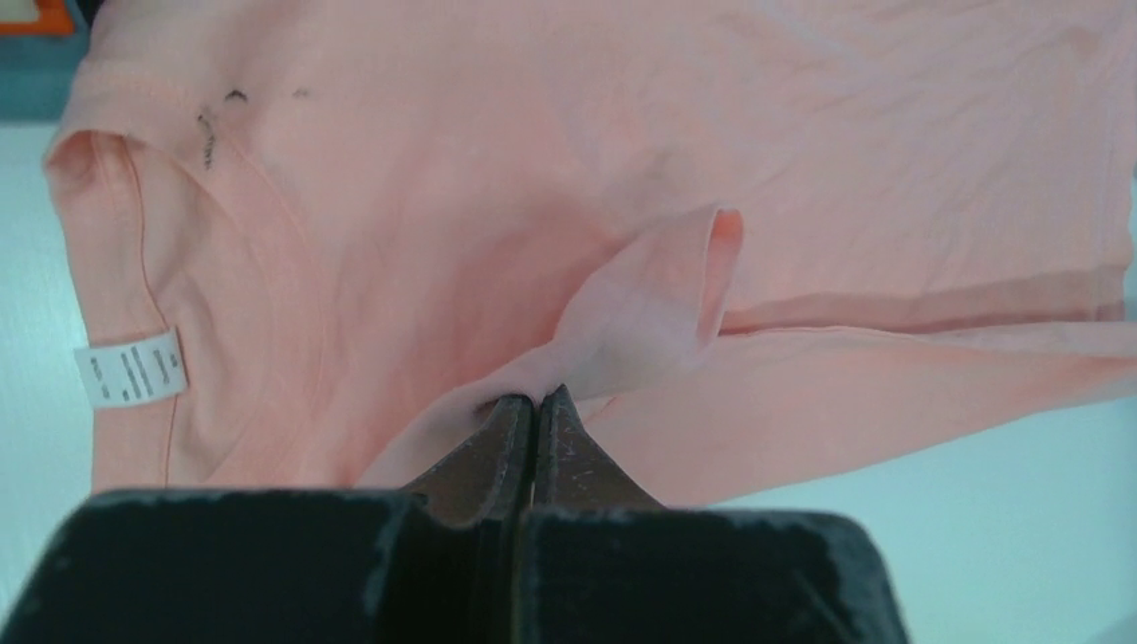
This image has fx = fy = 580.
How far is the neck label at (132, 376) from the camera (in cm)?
23.4
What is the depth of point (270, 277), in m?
0.245
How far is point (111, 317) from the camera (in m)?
0.227
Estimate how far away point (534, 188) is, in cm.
28.1
